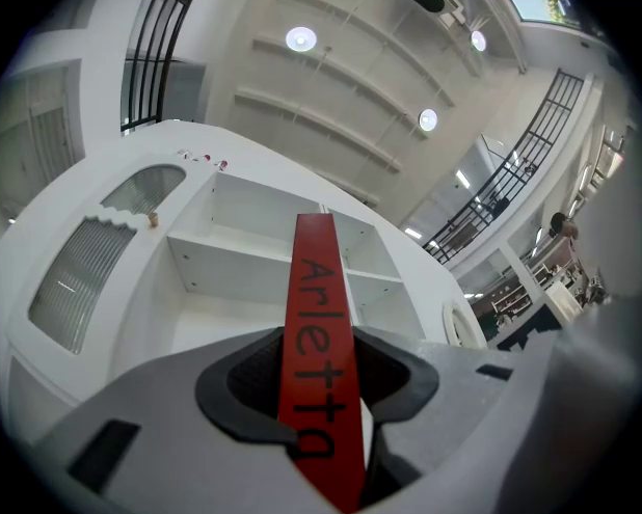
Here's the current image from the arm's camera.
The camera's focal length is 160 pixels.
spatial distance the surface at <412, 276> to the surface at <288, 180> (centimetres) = 129.2
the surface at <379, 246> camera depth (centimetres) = 66.4
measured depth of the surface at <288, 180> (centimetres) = 122.3
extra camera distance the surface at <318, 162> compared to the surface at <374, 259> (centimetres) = 376.6
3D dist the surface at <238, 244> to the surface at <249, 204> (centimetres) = 17.2
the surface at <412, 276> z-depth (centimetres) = 115.7
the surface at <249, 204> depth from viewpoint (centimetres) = 55.6
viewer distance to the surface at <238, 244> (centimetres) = 60.0
